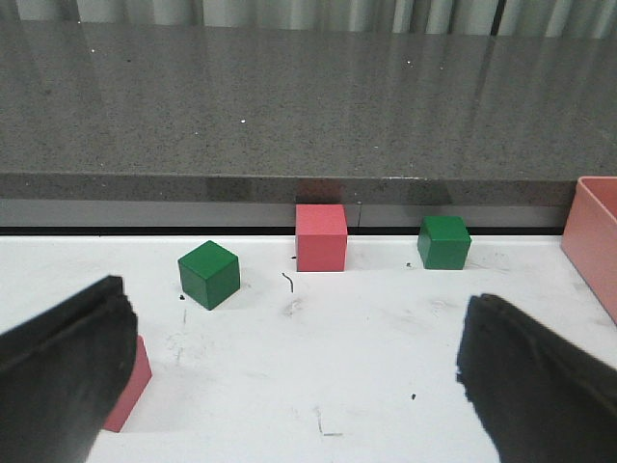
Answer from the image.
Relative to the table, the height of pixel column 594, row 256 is 4.2cm.
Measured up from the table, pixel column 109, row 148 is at 9.5cm.
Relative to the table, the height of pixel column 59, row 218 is 2.2cm.
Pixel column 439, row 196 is 6.6cm above the table.
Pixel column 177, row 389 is 0.0cm above the table.
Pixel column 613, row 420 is 34.3cm above the table.
